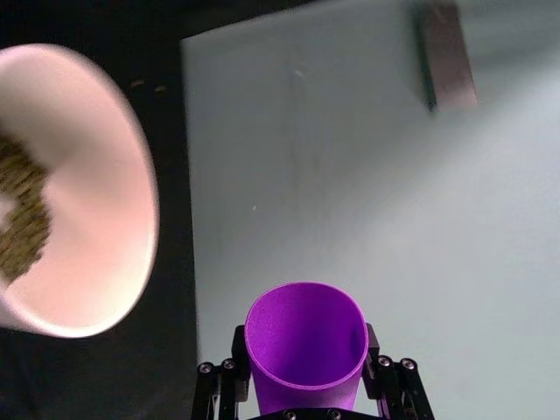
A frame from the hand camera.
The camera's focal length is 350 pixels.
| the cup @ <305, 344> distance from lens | 0.17 m |
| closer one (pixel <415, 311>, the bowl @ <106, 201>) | The bowl @ <106, 201> |
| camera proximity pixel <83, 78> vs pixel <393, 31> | Pixel <83, 78> |
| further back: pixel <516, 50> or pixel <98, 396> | Pixel <516, 50> |
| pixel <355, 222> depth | 0.77 m |
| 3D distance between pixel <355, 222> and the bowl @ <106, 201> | 0.62 m |
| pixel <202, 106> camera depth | 0.87 m |
